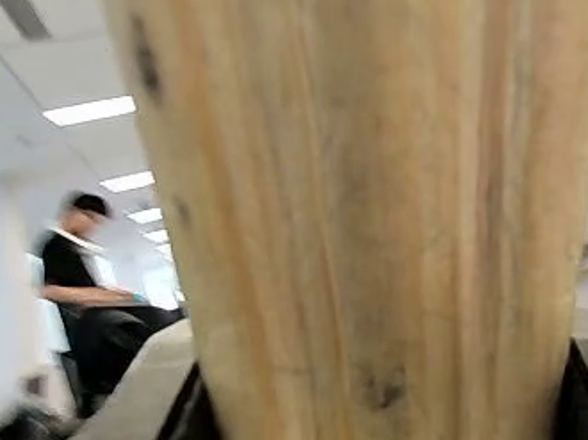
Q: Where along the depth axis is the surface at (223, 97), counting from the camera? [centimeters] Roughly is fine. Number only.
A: 6
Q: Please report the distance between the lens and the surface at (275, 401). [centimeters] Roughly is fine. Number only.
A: 6
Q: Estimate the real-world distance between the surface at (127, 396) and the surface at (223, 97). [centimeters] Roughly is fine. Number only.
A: 4
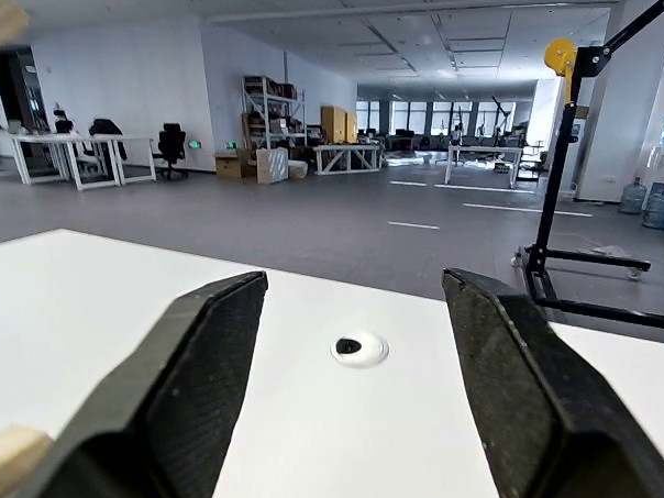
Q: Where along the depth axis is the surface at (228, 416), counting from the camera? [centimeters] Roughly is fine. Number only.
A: 7
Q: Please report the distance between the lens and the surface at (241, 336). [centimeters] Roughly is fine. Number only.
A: 8
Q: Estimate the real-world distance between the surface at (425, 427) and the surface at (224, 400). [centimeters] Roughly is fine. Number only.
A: 21
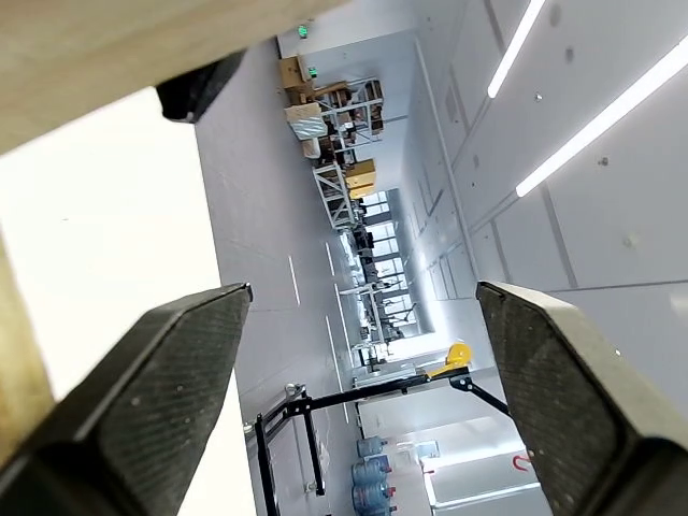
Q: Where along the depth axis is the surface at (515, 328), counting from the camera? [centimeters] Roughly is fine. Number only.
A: 8
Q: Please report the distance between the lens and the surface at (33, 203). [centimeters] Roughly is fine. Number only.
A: 20
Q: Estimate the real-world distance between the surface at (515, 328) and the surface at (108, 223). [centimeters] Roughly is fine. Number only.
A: 30
